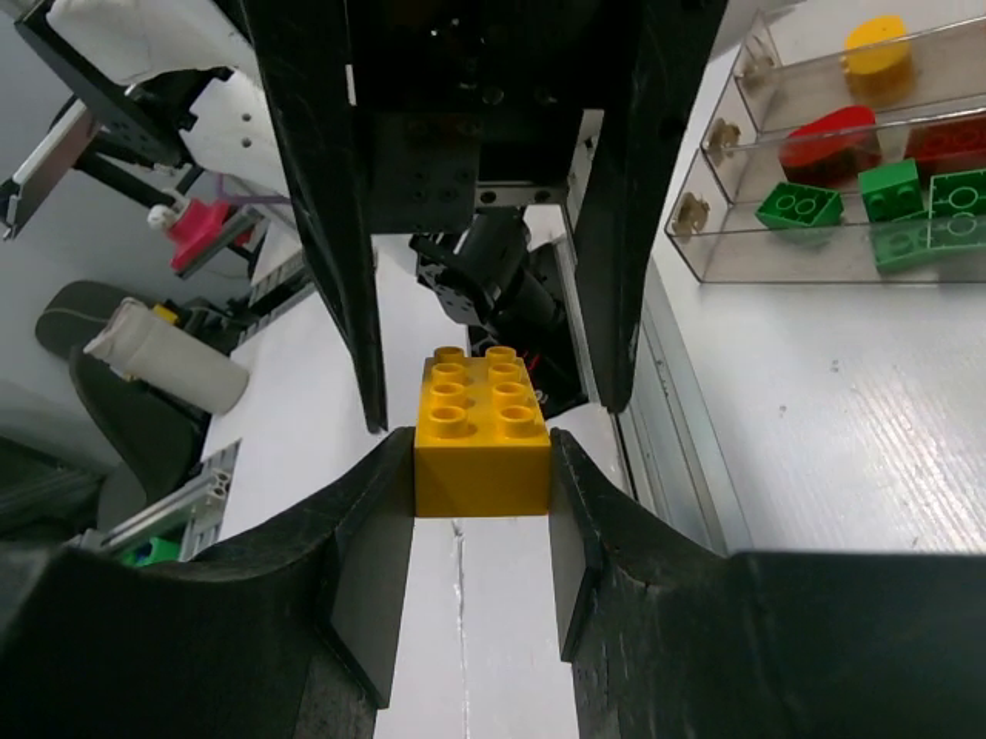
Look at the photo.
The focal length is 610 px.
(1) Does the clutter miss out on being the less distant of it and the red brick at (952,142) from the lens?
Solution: yes
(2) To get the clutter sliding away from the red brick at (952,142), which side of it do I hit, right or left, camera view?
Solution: right
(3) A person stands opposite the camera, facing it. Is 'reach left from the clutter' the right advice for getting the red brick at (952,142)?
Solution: yes
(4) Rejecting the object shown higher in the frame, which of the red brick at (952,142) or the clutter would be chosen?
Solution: the clutter
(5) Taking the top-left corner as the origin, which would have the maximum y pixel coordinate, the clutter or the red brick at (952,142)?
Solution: the clutter
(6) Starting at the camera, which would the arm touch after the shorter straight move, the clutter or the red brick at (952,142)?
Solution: the red brick
